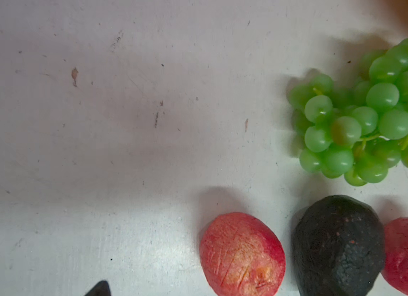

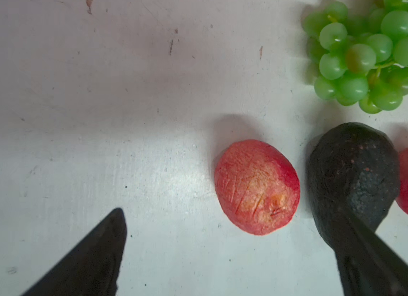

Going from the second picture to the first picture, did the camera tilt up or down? up
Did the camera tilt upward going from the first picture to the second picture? no
